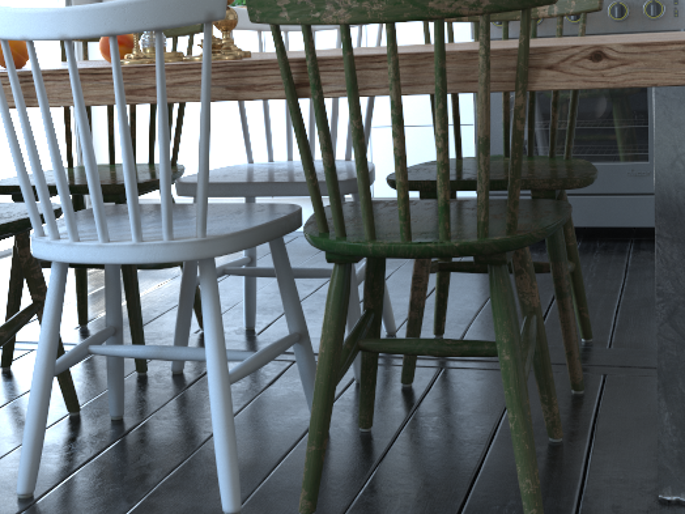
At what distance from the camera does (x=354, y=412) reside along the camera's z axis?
2329 millimetres

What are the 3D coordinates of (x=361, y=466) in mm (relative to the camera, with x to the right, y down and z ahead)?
(32, 364, 2044)

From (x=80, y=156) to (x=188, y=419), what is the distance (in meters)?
2.28

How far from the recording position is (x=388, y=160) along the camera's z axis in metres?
4.27

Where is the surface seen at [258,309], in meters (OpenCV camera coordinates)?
(-0.24, 0.14, 3.23)

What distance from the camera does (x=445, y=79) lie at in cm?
162

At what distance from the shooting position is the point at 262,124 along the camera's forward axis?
14.4 ft

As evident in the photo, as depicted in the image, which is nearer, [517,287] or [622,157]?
[517,287]

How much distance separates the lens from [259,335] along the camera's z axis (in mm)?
2957

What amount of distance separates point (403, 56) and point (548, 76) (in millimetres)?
211

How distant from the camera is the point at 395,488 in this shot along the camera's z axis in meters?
1.94

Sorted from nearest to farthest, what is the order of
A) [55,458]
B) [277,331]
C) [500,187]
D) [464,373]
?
1. [55,458]
2. [500,187]
3. [464,373]
4. [277,331]

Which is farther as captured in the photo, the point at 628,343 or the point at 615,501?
the point at 628,343

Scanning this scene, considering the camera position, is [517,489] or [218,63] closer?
[218,63]

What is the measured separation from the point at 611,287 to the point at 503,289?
5.45 feet

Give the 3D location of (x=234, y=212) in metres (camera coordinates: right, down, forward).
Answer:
(-0.20, -0.08, 2.07)

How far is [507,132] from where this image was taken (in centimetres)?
274

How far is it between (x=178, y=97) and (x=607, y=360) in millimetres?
1262

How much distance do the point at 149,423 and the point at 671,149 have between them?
115 centimetres

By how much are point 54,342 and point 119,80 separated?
0.50 m

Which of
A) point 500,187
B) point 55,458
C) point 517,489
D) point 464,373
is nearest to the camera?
point 517,489

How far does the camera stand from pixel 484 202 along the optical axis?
1.69 meters

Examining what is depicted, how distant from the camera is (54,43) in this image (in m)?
13.3
